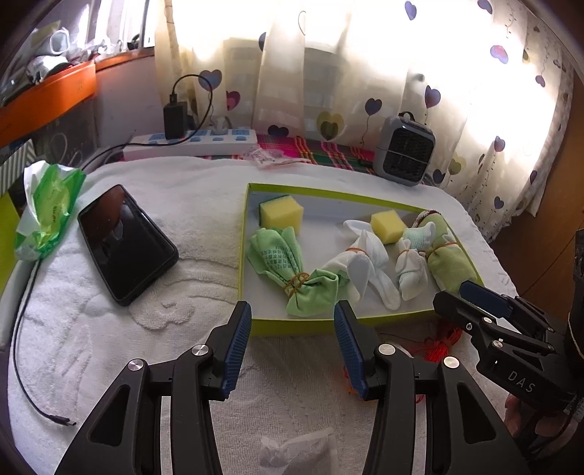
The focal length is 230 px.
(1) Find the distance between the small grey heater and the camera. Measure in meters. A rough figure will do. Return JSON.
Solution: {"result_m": 0.36}
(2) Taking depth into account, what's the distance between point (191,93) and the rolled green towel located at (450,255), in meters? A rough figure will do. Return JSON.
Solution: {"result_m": 0.51}
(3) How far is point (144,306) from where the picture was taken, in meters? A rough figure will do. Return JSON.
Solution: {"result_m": 0.15}
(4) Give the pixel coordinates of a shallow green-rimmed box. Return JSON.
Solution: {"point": [310, 323]}
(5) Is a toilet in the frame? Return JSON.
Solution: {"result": false}
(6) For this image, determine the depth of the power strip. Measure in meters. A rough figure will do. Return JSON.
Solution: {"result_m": 0.33}
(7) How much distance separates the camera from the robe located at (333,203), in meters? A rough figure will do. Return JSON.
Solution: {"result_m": null}
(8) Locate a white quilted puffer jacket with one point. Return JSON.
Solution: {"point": null}
